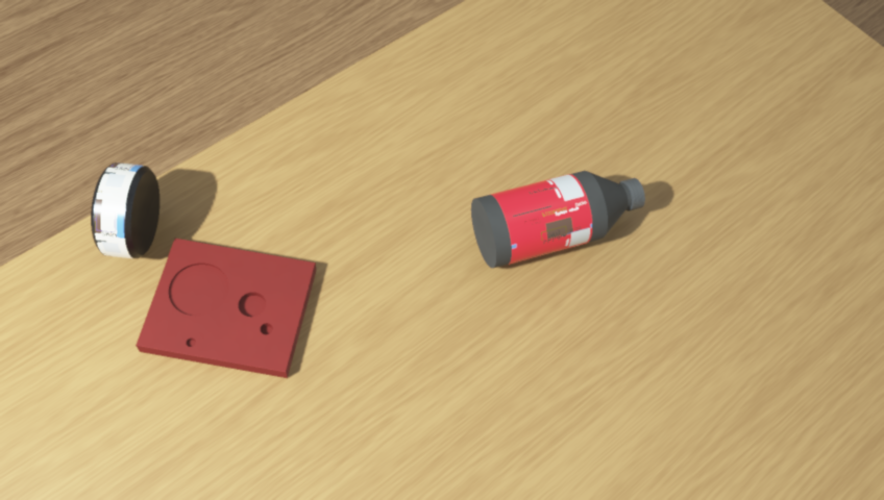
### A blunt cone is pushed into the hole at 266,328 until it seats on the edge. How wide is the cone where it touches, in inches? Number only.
0.4

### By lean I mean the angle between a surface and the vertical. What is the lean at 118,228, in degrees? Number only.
38

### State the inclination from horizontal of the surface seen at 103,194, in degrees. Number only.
13

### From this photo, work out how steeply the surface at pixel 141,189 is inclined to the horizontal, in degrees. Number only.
88

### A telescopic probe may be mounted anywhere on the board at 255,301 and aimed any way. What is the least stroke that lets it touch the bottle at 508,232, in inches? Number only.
6.1

